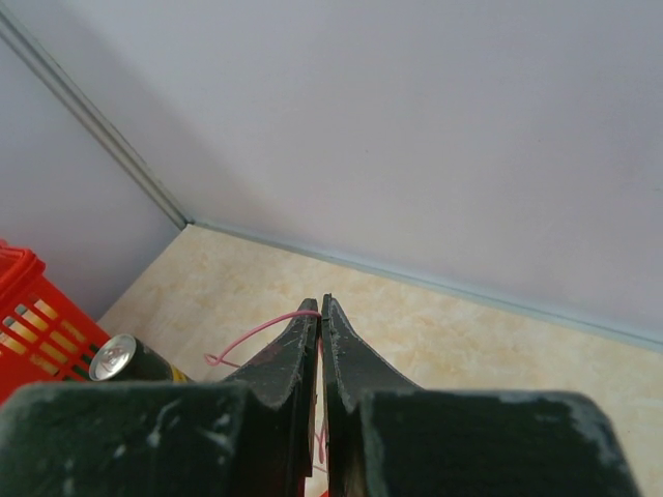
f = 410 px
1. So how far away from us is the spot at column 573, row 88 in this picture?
~24.9 cm.
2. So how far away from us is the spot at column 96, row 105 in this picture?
~68.4 cm.
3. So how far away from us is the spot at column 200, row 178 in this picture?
~68.0 cm.
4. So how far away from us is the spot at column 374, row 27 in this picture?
~29.2 cm.
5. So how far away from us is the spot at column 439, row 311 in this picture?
~46.8 cm.
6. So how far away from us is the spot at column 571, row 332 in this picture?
~39.3 cm.
